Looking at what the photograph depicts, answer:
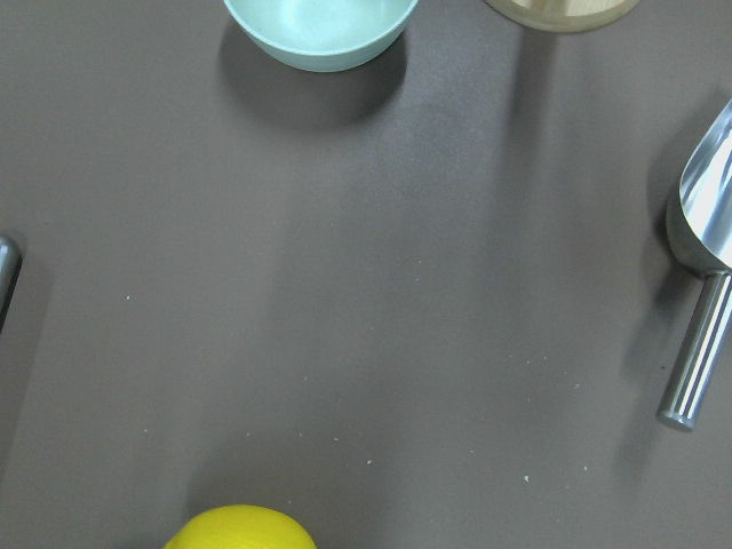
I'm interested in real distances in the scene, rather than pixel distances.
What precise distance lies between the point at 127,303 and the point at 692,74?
424mm

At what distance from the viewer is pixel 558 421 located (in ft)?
1.09

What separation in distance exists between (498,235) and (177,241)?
0.22 meters

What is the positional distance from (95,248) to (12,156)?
9.5 cm

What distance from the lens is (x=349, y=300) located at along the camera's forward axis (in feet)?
1.14

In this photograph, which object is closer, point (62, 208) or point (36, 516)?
point (36, 516)

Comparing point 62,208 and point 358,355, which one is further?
point 62,208

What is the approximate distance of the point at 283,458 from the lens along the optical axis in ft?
1.08

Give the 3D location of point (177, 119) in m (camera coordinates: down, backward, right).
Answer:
(-0.109, -0.374, -0.134)

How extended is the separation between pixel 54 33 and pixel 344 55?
230 millimetres

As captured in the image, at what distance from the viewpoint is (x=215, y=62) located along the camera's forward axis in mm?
383

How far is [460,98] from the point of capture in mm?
375

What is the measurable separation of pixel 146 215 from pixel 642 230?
33.5cm

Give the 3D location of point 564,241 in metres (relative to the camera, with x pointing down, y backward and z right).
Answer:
(-0.021, -0.354, 0.132)

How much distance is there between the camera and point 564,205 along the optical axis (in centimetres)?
35.9

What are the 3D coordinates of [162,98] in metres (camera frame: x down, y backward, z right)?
(-0.124, -0.378, -0.146)

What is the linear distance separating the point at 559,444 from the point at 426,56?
0.917 ft

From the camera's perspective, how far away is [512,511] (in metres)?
0.32

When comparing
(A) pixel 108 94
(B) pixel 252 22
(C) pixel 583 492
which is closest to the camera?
(C) pixel 583 492

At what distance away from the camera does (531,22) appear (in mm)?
383

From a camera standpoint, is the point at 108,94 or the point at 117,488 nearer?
the point at 117,488

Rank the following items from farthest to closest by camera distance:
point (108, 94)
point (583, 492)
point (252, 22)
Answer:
point (108, 94), point (252, 22), point (583, 492)

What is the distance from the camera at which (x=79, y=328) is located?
0.35 metres
